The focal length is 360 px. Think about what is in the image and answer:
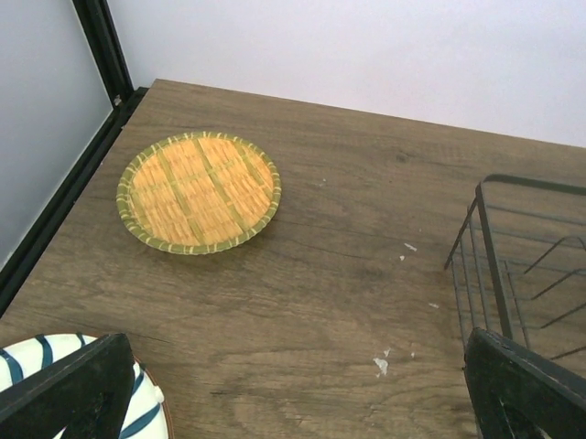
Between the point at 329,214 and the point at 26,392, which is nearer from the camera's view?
the point at 26,392

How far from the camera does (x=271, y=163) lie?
0.431 m

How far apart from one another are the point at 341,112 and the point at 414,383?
38.5 cm

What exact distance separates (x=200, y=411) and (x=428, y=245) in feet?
0.949

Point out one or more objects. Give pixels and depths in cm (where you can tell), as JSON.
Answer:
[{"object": "white striped plate", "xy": [37, 366]}, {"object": "orange-yellow plate", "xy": [199, 192], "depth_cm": 41.6}, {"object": "black frame post", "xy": [101, 55], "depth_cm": 50.1}]

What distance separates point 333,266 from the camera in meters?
0.384

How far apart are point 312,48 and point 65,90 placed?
0.326 meters

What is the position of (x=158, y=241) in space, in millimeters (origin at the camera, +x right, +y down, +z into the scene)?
(-137, 19, 355)

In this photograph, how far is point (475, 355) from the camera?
0.089 metres

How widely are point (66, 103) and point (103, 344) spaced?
0.490 meters

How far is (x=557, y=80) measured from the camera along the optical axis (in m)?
0.470

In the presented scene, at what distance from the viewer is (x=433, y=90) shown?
0.505 metres

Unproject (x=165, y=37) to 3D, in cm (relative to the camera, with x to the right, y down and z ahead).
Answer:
(-18.4, -25.8, 49.6)

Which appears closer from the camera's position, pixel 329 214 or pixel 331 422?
pixel 331 422

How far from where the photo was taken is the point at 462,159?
504 millimetres

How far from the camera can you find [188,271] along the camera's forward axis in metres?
0.364

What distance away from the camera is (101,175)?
16.83 inches

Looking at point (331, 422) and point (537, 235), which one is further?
point (537, 235)
